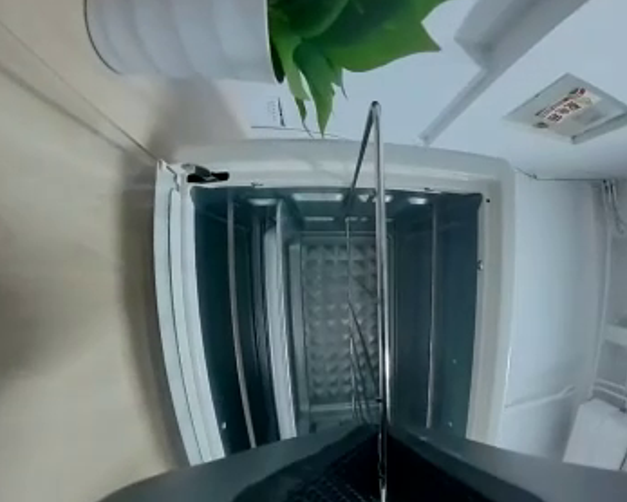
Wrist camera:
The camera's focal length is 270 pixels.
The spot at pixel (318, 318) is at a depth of 43.0 cm.
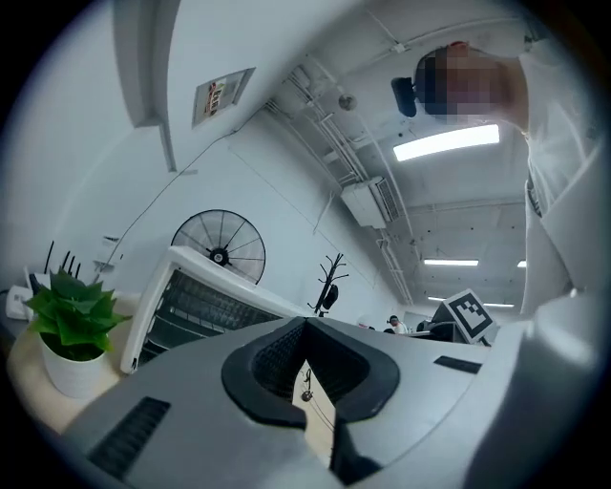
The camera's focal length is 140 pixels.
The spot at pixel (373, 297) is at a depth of 351.6 cm.
